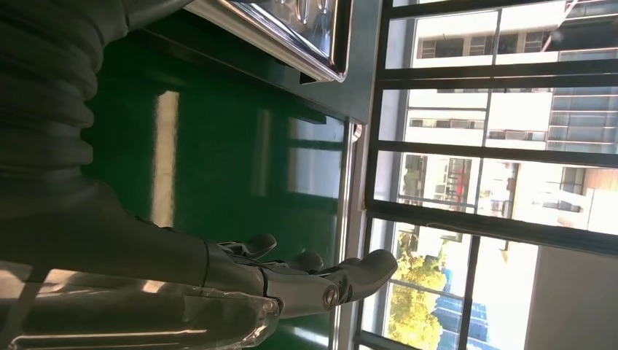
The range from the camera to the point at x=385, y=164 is 7.7 ft.
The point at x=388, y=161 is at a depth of 7.7 ft.
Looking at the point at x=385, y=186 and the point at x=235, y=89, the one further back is the point at x=385, y=186.
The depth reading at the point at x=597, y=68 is 5.8 ft.
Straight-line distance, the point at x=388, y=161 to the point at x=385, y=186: 0.6 ft.
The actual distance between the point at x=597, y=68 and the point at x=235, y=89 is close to 7.5 ft.
